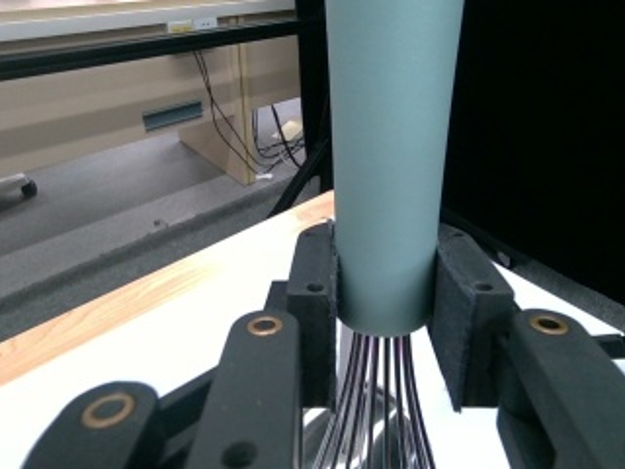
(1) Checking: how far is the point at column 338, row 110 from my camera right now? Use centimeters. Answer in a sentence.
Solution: The scene depth at the point at column 338, row 110 is 8.0 cm.
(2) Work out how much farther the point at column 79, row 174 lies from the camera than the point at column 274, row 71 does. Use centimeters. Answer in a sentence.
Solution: Measured from the camera, the point at column 79, row 174 sits behind the point at column 274, row 71 by 25.6 cm.
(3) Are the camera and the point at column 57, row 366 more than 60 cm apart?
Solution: no
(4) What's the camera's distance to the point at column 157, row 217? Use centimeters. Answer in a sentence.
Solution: From the lens, the point at column 157, row 217 is about 161.8 cm away.
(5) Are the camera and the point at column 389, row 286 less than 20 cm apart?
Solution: yes
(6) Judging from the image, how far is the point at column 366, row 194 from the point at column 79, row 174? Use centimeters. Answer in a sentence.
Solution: The distance separating the point at column 366, row 194 and the point at column 79, row 174 is roughly 204.6 cm.
